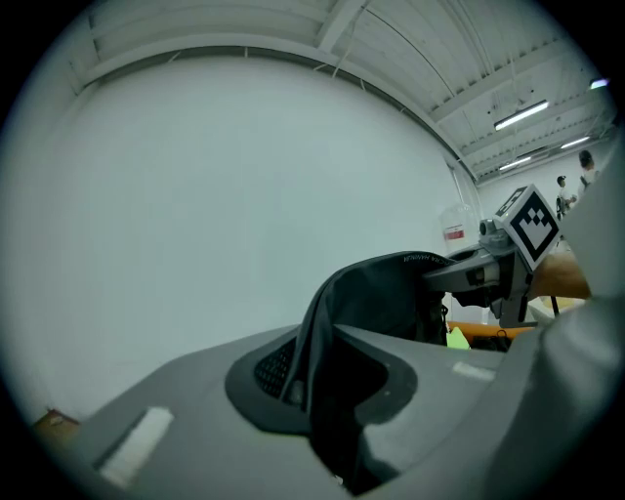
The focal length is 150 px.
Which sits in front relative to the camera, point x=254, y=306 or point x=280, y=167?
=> Looking at point x=254, y=306 and point x=280, y=167, what sits nearer the lens is point x=254, y=306.
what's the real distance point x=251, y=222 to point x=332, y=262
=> Straight-line distance, point x=251, y=222 to point x=332, y=262: 308 millimeters.
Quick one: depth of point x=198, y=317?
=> Point x=198, y=317 lies at roughly 330 millimeters from the camera.
